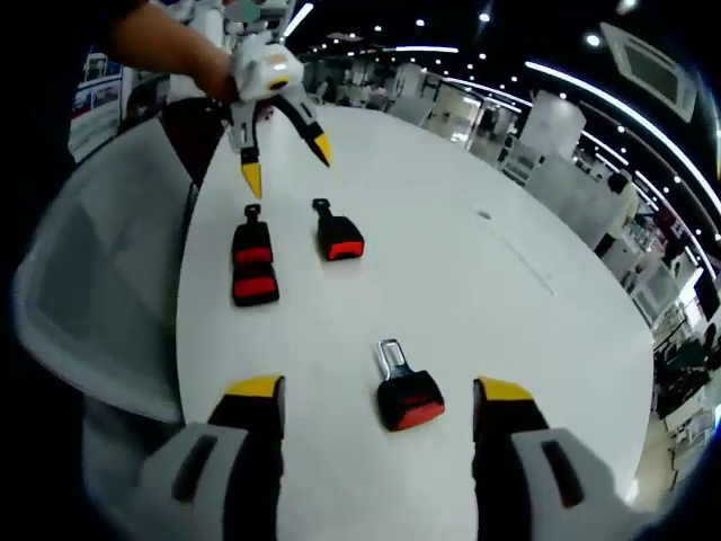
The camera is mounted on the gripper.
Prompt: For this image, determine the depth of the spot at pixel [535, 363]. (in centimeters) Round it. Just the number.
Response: 25

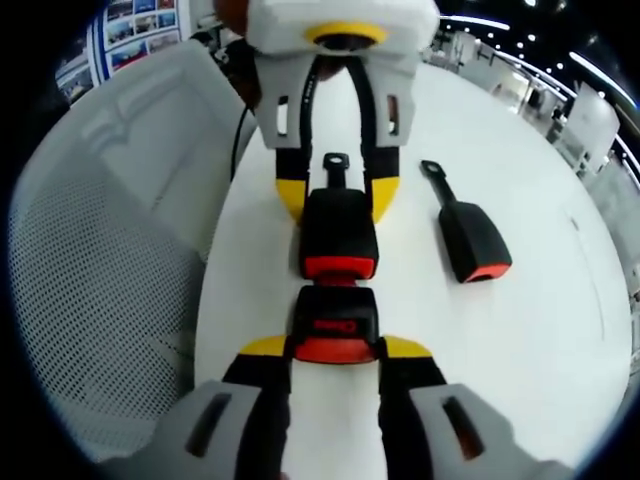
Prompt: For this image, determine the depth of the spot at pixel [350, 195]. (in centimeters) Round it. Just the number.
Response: 16

